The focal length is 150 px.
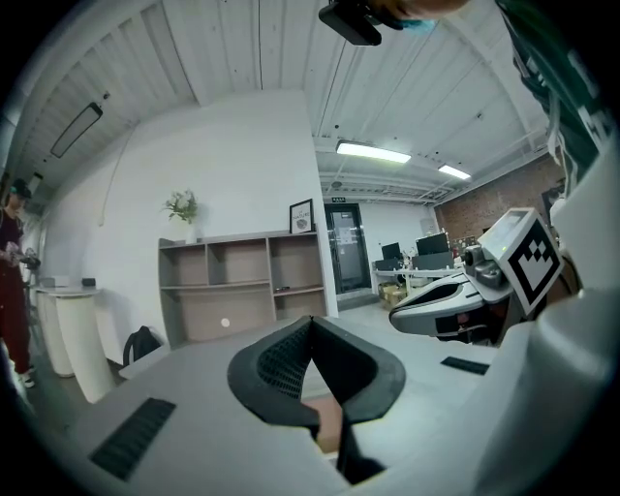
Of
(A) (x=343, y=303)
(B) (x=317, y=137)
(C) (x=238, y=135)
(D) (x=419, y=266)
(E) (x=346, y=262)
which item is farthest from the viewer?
(E) (x=346, y=262)

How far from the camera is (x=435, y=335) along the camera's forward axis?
0.111m

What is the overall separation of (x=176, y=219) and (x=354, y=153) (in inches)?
80.69

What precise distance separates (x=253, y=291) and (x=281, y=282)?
0.166 metres

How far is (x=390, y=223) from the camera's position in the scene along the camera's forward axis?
4230 millimetres

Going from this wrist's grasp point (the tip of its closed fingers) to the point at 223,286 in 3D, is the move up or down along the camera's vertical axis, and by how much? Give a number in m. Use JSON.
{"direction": "down", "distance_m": 0.134}

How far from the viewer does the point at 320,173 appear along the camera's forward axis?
8.824 feet

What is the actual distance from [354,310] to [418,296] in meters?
3.363

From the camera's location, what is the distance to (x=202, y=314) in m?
0.695

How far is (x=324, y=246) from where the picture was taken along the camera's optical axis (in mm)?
883

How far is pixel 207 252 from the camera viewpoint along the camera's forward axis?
640 millimetres

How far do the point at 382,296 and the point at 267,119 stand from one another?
12.896 ft

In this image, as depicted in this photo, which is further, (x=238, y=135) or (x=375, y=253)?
(x=375, y=253)

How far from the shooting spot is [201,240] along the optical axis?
0.750 meters

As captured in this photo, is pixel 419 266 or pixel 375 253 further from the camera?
pixel 375 253

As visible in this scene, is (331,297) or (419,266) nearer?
(331,297)

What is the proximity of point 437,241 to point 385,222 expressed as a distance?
236.6cm

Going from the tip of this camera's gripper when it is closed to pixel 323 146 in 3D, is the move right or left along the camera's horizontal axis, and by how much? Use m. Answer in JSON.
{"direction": "right", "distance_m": 0.181}

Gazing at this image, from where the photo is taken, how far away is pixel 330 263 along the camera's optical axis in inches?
34.41

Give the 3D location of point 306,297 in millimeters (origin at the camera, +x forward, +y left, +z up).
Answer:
(816, 22, -294)

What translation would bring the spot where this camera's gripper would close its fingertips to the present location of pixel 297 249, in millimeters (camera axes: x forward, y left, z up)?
(737, 81, 40)

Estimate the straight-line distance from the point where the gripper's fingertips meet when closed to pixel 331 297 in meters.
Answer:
0.786

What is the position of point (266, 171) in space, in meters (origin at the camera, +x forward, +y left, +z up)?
(0.887, 0.289, 0.500)

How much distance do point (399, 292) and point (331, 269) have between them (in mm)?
2566

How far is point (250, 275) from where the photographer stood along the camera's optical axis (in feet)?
2.563

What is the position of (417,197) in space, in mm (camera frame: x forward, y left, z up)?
(4149, -3587, 1689)

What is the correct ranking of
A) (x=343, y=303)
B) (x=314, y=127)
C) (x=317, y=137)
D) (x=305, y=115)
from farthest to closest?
(x=343, y=303) → (x=317, y=137) → (x=314, y=127) → (x=305, y=115)
